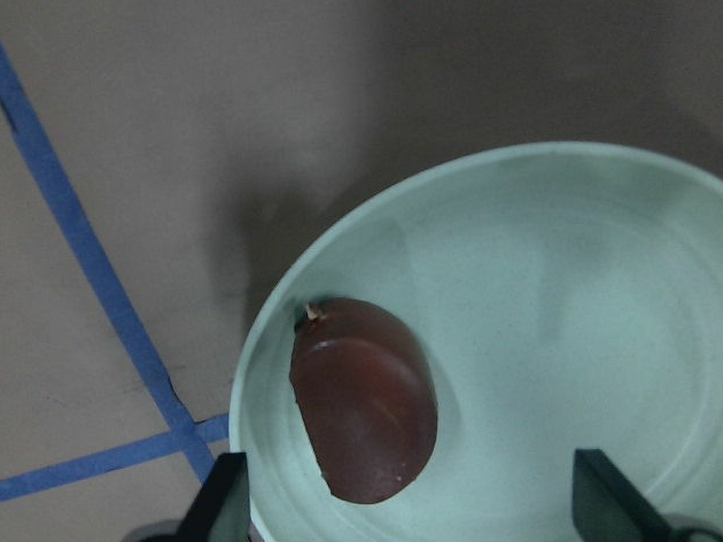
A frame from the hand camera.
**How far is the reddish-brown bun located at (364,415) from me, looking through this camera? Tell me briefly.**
155 millimetres or so.

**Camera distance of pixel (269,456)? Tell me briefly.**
About 190 millimetres.

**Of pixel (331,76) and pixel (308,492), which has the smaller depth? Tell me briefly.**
That would be pixel (331,76).

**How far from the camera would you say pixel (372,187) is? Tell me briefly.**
172 millimetres or so.

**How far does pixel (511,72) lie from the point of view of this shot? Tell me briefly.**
It's roughly 160 millimetres from the lens.

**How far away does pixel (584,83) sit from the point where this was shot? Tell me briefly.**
Estimated at 161 millimetres.

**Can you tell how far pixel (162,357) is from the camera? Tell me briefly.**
Approximately 193 millimetres.

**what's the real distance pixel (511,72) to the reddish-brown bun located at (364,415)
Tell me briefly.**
It's about 111 millimetres.

